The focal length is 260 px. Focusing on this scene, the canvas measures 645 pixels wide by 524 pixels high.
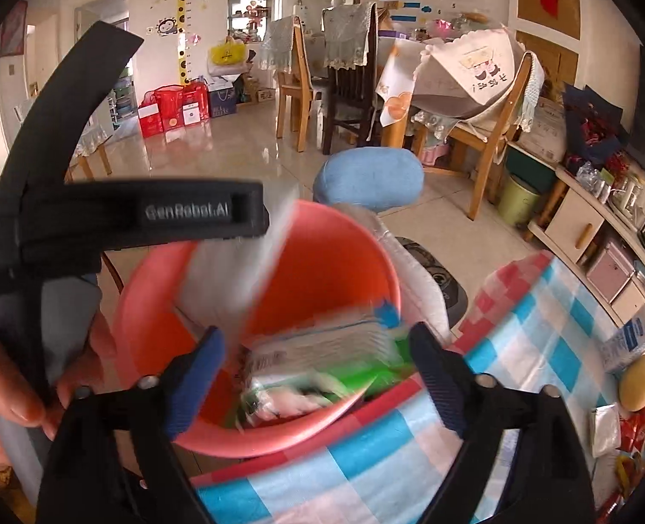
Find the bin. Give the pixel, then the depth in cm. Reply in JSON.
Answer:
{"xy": [150, 303], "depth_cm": 18.4}

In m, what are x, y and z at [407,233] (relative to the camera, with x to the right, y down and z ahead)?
(0.359, -0.118, 1.061)

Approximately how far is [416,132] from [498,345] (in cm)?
130.7

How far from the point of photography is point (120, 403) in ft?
0.180

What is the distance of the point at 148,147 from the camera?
70.91 inches

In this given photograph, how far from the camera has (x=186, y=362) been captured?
0.264ft

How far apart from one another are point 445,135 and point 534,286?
1.056 metres

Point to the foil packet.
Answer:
(235,278)

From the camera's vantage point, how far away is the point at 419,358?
9.8 cm

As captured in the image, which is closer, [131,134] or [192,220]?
[192,220]

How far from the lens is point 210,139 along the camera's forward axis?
5.995ft

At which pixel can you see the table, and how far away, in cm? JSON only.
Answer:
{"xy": [405, 460], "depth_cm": 13.8}

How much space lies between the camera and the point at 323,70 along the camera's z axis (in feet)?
4.018

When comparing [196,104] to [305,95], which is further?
[196,104]

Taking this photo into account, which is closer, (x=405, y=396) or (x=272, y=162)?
(x=405, y=396)

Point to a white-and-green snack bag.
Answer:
(320, 358)

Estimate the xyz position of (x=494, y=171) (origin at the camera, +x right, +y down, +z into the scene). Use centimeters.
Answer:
(101.3, -52.4, 122.0)

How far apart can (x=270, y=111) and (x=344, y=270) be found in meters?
2.744

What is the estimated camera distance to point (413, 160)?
49.5cm

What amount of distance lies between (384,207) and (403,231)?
0.584m

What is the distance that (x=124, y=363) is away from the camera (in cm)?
12.7
